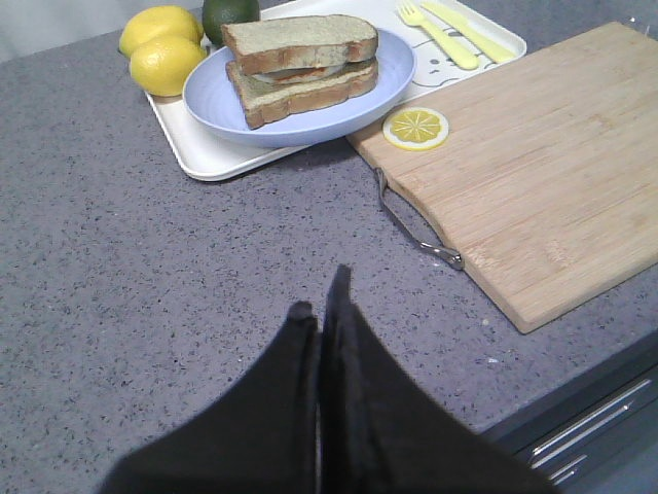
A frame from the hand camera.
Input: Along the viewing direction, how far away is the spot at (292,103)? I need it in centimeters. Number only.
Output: 46.2
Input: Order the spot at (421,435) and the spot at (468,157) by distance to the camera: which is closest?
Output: spot at (421,435)
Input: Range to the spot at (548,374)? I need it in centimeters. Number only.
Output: 30.3
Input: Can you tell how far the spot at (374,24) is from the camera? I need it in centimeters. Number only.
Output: 61.1
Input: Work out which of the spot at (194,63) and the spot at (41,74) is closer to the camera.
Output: spot at (194,63)
